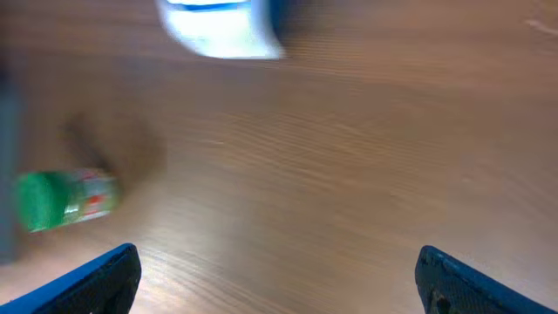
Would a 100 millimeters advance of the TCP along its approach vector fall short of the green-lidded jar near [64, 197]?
Yes
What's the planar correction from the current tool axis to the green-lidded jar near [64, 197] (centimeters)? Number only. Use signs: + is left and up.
(24.0, -10.3)
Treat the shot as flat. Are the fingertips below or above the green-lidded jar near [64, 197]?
Below
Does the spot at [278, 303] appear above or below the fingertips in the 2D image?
Below
